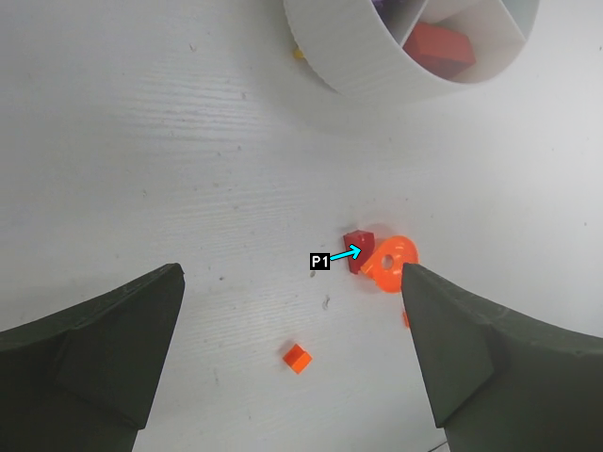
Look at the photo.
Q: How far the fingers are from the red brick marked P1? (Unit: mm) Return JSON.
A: {"estimate_mm": 142}
